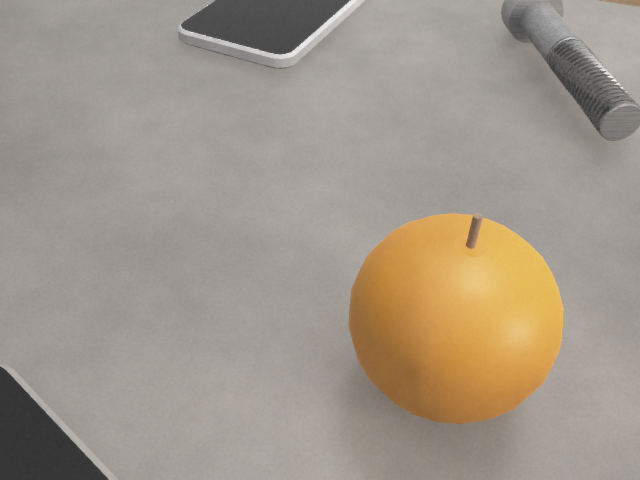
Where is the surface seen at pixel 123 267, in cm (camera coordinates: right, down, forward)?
(-7.1, 1.0, 24.7)

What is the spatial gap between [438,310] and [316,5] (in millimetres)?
281

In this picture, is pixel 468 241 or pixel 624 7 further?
pixel 624 7

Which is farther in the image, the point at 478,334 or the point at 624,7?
the point at 624,7

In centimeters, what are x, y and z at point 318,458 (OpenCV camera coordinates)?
(0.0, 6.2, 19.3)

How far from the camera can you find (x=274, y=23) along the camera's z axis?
38.1 cm

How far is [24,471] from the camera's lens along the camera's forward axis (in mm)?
178

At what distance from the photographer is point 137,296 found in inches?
9.31

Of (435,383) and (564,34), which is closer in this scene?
(435,383)

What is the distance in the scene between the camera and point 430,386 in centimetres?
17.4

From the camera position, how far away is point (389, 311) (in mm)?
176

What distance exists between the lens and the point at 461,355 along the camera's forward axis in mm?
169

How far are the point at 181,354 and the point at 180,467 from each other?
1.56 inches

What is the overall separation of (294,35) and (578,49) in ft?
0.480

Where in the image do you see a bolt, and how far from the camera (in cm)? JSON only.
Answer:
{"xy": [573, 65], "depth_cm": 32.9}

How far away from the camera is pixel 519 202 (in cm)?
28.3

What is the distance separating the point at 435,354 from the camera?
0.559ft
